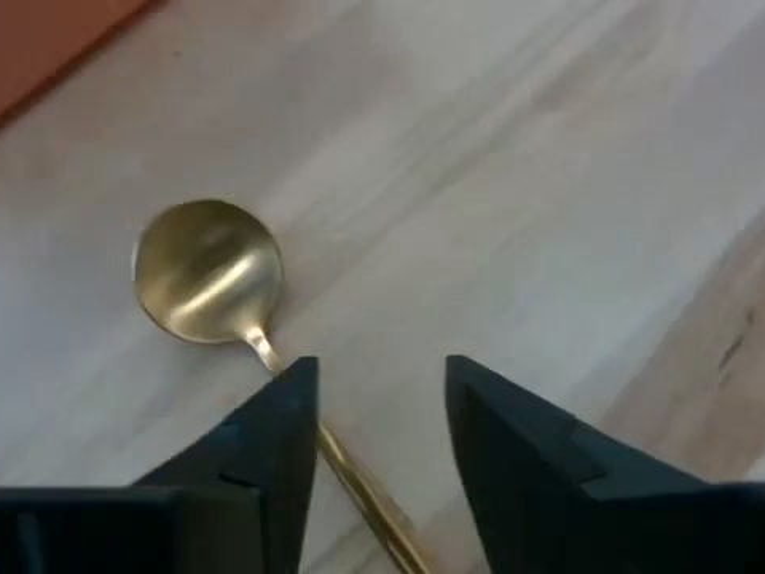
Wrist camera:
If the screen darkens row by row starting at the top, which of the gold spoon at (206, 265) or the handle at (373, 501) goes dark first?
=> the gold spoon
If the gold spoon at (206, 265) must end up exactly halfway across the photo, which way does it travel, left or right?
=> right
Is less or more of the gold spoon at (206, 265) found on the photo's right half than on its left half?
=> less
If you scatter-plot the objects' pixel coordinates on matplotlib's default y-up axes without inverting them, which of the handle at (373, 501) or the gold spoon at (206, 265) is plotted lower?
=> the gold spoon
